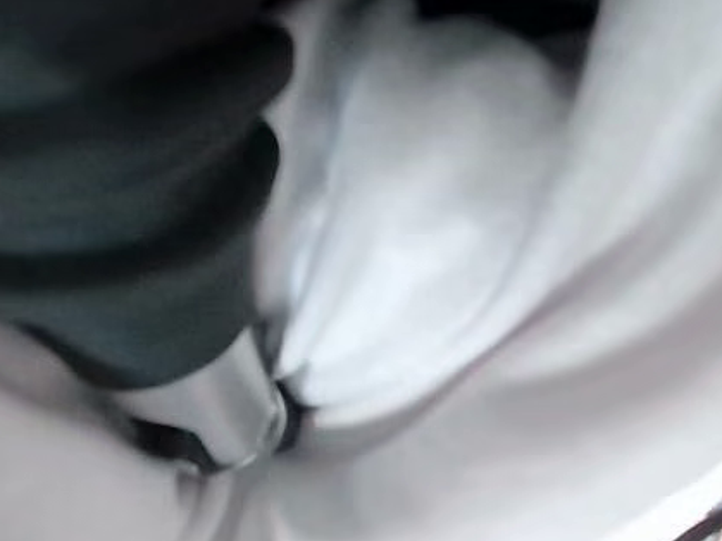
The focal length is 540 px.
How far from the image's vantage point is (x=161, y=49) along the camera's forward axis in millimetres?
63

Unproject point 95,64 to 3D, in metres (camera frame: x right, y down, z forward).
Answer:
(-0.027, -0.021, 0.058)

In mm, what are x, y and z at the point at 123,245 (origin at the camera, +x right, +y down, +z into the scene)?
(-32, -3, 72)

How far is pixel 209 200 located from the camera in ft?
0.285

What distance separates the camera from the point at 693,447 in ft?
0.366

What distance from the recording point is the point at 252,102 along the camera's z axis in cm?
8.7

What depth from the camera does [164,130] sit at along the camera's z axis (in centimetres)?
6.4

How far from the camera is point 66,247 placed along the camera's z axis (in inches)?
2.78

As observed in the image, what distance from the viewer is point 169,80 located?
0.064 metres

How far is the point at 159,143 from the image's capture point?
0.210ft

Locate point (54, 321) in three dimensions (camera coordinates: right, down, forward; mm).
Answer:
(-49, 8, 84)

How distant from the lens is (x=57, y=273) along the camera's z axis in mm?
73

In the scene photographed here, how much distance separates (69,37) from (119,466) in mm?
67
